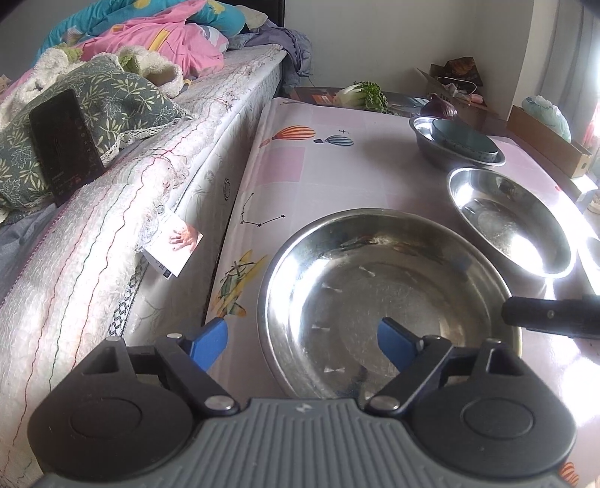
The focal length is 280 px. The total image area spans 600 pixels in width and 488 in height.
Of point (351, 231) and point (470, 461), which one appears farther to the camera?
point (351, 231)

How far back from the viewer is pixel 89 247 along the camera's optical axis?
0.152m

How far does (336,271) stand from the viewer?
0.204 metres

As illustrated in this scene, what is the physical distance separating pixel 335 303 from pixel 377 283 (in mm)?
38

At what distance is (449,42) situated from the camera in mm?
1288

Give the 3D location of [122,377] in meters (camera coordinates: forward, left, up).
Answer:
(0.062, 0.051, -0.035)

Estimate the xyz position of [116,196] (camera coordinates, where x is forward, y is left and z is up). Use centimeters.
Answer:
(18.6, 15.1, 4.9)

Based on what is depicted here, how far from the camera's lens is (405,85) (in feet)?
5.228

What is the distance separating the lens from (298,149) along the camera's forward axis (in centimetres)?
38.6

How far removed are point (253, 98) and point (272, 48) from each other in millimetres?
597

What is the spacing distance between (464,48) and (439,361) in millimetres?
2209

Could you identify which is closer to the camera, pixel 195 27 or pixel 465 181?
pixel 465 181

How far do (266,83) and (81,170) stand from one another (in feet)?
2.902

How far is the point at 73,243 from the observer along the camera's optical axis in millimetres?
148

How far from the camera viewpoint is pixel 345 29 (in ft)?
4.412

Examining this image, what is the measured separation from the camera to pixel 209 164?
16.64 inches

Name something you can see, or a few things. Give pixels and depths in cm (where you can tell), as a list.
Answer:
- bed (124, 180): 20.2 cm
- steel bowl (379, 293): 19.8 cm
- red onion (439, 109): 58.3 cm
- black phone (64, 139)

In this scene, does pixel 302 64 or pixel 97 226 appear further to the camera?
pixel 302 64
